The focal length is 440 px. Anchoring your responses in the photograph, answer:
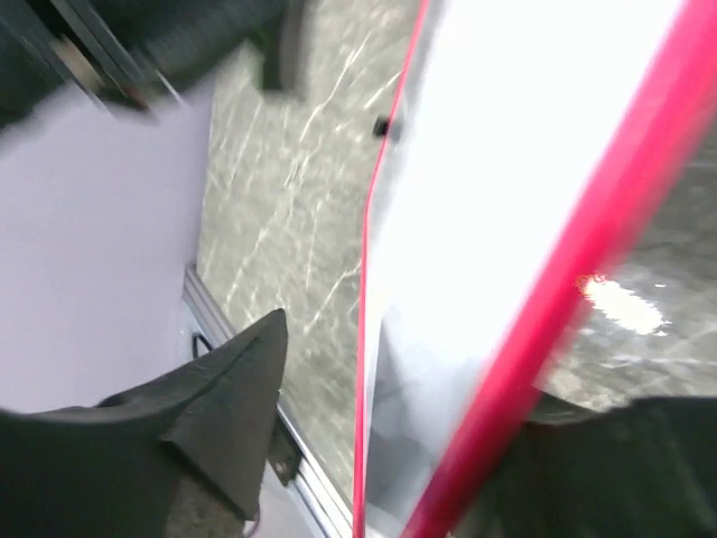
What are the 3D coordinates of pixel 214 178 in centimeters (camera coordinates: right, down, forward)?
(-21.5, -12.4, 61.9)

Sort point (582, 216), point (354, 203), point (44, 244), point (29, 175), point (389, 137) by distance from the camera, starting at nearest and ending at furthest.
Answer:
point (582, 216)
point (389, 137)
point (354, 203)
point (29, 175)
point (44, 244)

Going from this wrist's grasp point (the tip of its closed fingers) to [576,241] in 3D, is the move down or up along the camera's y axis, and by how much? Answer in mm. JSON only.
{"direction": "up", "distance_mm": 22}

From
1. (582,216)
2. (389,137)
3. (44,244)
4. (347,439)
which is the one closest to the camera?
(582,216)

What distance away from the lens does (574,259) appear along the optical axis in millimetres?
60

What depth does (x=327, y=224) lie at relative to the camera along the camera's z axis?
0.425 m

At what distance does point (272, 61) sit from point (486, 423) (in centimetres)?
18.0

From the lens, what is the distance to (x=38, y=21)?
5.94 inches

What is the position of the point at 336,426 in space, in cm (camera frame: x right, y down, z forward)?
(-3.2, 16.6, 45.7)

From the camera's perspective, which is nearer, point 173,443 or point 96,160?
point 173,443

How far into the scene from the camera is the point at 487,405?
7.2 centimetres

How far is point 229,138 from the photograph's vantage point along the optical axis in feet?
1.862

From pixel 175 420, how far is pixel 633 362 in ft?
0.778

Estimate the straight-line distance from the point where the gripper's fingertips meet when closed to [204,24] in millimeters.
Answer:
132

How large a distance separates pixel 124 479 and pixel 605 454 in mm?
56

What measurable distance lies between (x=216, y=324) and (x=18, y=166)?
1.048 feet

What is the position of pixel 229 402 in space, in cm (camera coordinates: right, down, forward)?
(-2.9, 2.9, 9.2)

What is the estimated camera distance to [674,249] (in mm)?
210

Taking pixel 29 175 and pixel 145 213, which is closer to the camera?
pixel 29 175

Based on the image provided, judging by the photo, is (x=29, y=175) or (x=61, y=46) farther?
(x=29, y=175)

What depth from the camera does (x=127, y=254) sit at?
67.7 centimetres

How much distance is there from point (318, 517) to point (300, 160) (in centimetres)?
40.1

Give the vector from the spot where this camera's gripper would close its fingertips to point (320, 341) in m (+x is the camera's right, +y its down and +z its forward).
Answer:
(-0.043, 0.059, 0.309)

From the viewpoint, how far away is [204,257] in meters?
0.685

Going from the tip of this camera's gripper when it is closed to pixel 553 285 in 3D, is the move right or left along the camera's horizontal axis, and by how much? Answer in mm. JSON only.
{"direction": "right", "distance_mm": 31}

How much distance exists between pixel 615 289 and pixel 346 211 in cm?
23.4

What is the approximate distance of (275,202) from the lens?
497 mm
